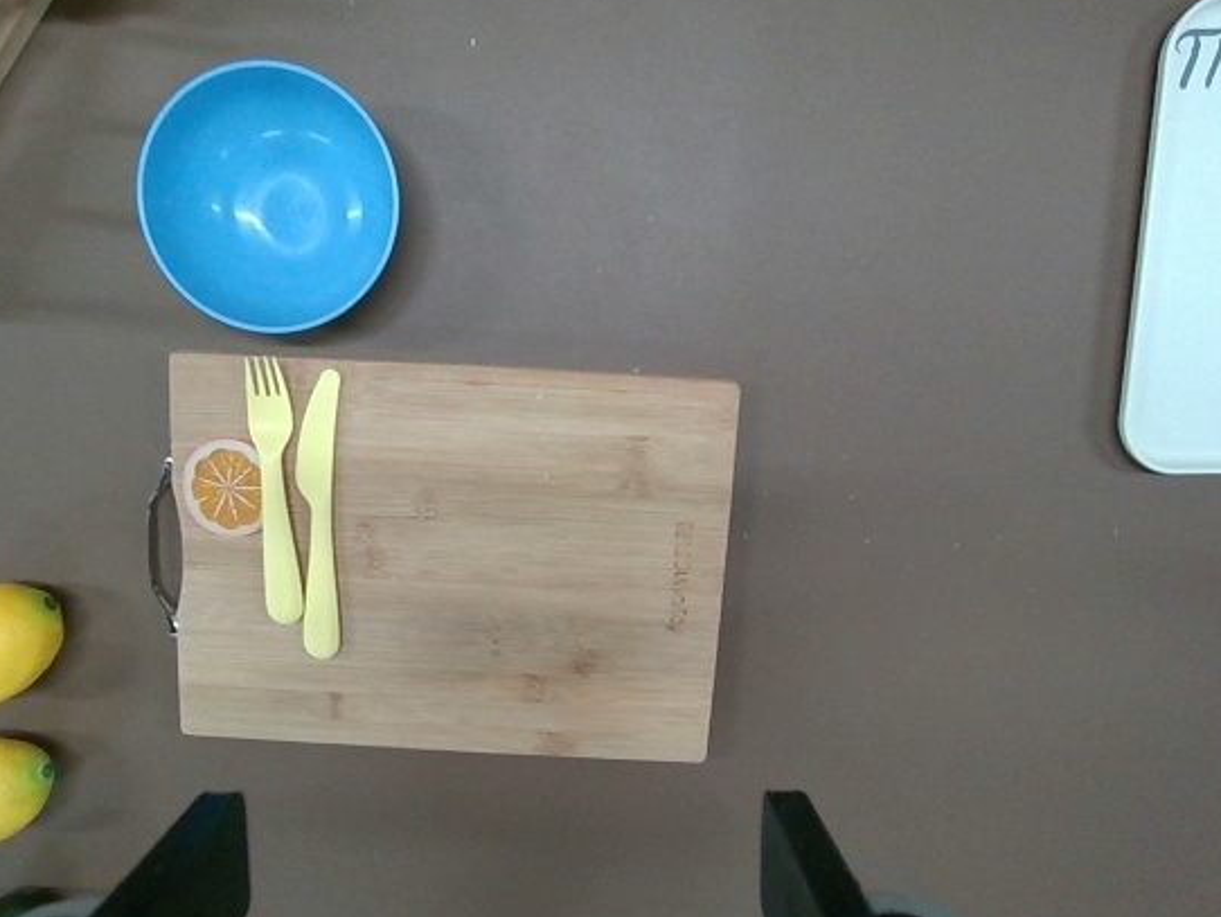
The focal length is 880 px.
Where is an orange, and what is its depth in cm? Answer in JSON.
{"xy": [221, 492], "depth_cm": 50.8}
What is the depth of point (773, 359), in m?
0.507
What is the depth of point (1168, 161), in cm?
48.5
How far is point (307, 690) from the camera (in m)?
0.533
